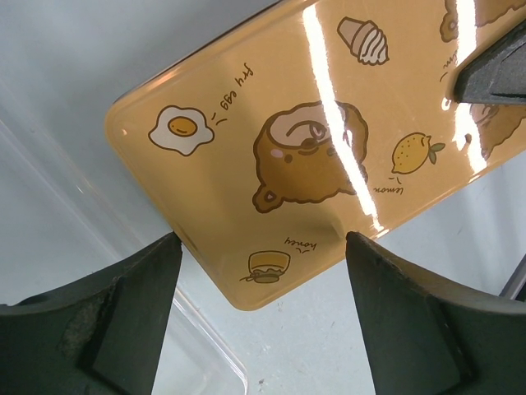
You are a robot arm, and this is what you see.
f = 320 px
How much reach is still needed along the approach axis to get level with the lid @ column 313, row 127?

roughly 0.030 meters

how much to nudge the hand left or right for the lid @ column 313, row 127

0.022 meters to the right

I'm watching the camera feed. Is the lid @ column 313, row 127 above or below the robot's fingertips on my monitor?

above

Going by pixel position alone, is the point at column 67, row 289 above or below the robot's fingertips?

below

